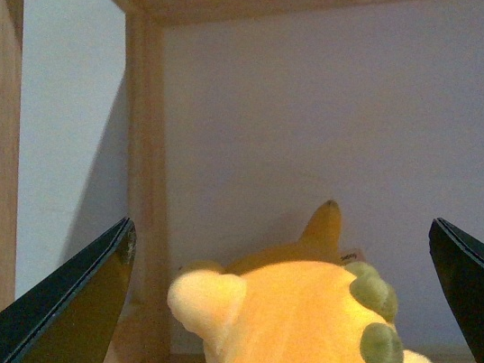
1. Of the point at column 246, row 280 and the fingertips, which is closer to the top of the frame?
The fingertips
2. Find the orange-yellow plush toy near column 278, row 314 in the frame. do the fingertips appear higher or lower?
Higher
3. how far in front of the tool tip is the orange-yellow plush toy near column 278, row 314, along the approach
Approximately 5.2 centimeters
